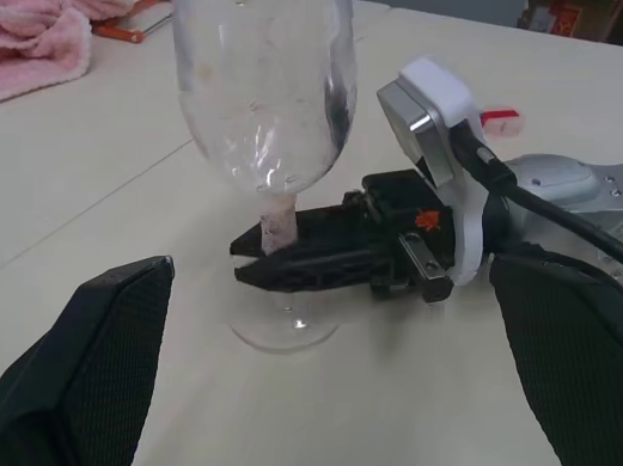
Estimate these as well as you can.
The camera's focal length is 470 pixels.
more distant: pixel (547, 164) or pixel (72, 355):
Pixel (547, 164)
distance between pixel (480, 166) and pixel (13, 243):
28.6 cm
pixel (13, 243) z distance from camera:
29.7 cm
